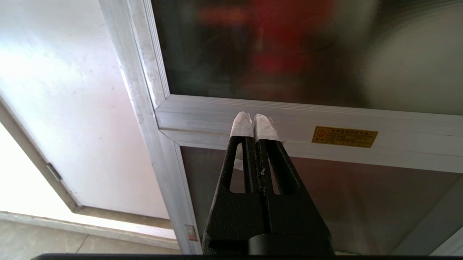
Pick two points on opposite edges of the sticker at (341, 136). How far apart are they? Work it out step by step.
True size ≈ 8.8 cm
Opposite edges: (313, 134), (374, 139)
Size in pixels = √((374 − 313)² + (139 − 134)²) = 61 px
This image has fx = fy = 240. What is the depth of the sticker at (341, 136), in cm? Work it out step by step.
Distance = focal length × true size / size in pixels = 240 × 8.8 / 61 = 34.6 cm
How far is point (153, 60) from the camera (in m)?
0.335
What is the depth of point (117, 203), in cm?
105.8
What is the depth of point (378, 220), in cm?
46.1
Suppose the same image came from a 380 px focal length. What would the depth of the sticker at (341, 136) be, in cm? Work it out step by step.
Distance = focal length × true size / size in pixels = 380 × 8.8 / 61 = 54.8 cm
